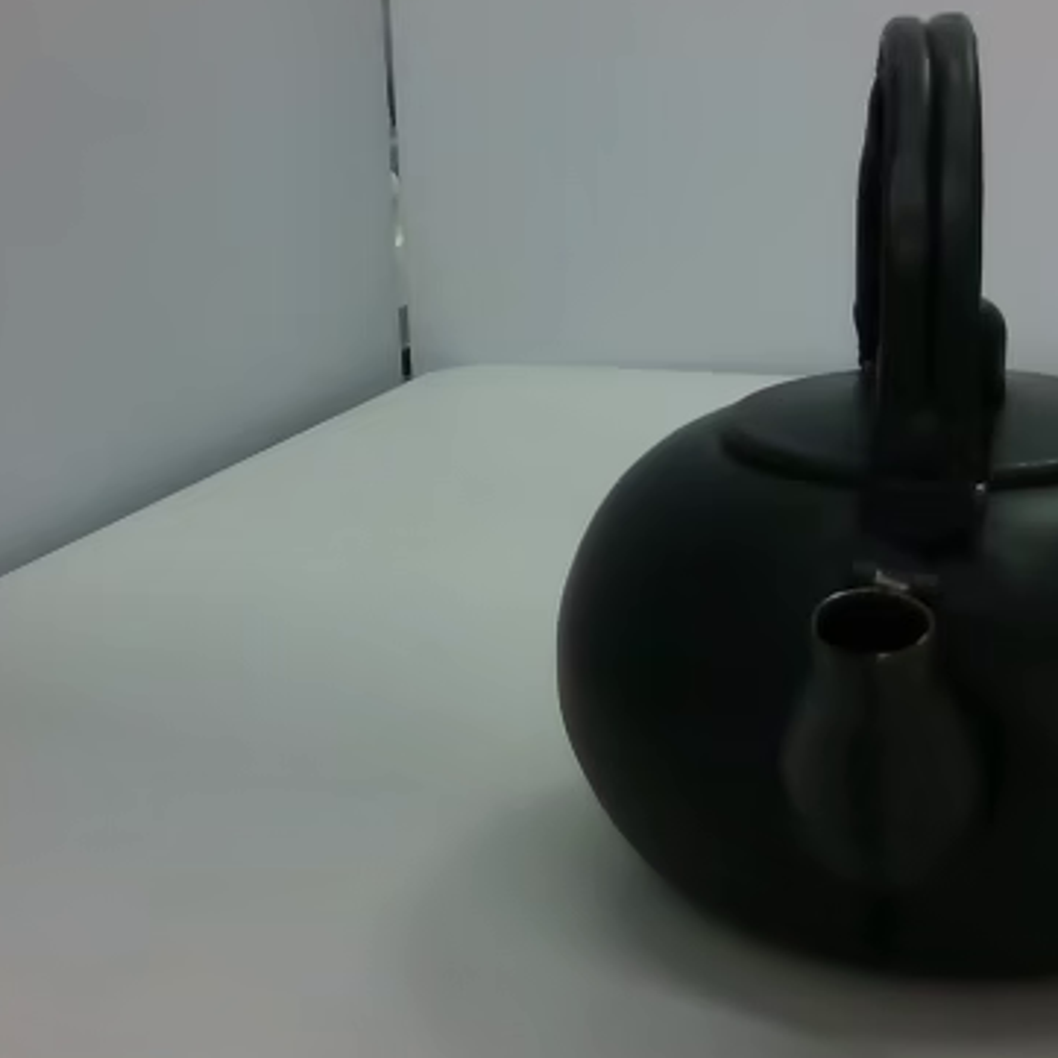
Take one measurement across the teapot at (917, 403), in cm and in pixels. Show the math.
Physical size: about 15.4 cm
Edge pixels: (917, 21), (917, 971)
Size in the image = 971 - 21 = 950 px
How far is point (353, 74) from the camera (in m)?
0.732
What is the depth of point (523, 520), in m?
0.576
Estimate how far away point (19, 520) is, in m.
0.578
